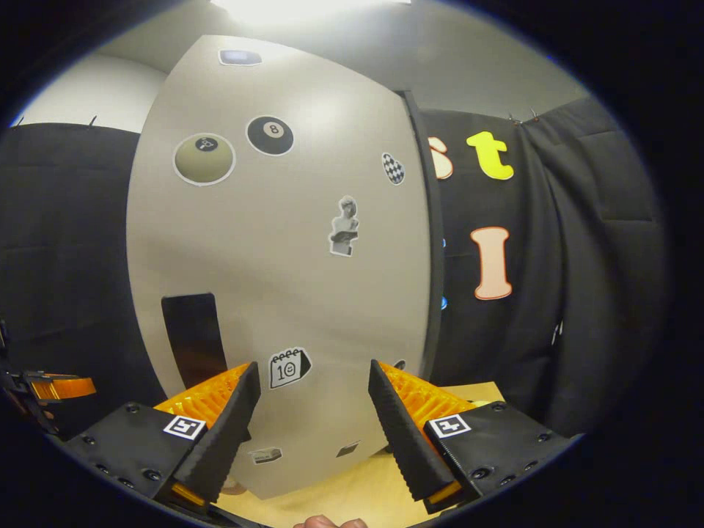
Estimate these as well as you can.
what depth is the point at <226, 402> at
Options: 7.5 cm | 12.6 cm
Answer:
7.5 cm
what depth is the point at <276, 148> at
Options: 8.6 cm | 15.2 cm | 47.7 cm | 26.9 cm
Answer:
15.2 cm
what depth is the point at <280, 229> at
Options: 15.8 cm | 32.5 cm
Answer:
15.8 cm
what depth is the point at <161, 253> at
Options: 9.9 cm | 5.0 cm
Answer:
9.9 cm
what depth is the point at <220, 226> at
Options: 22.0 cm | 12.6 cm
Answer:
12.6 cm
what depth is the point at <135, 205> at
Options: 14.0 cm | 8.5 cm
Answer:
8.5 cm
